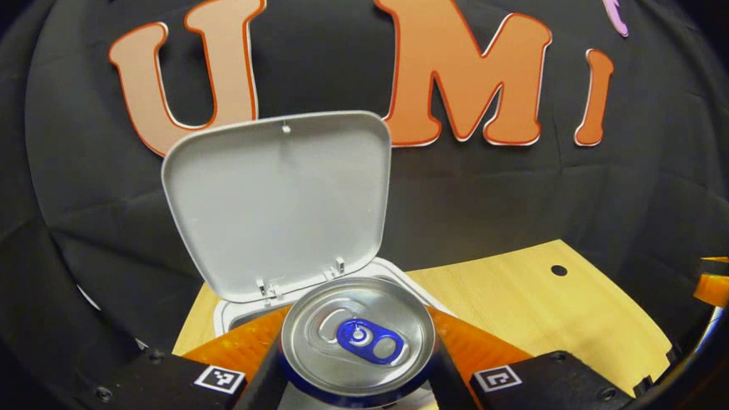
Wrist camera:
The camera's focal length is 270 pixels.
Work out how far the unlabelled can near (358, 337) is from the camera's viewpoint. 0.100 metres
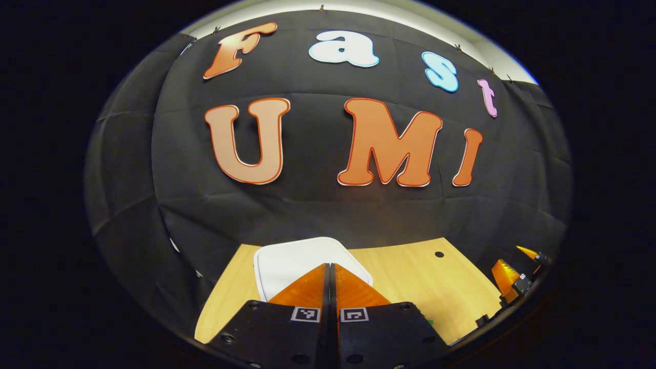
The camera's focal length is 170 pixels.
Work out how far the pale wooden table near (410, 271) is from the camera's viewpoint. 0.596 metres
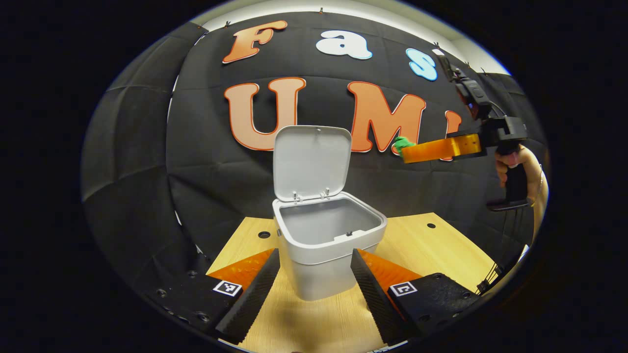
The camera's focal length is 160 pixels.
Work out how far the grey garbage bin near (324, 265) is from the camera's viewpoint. 0.251 metres
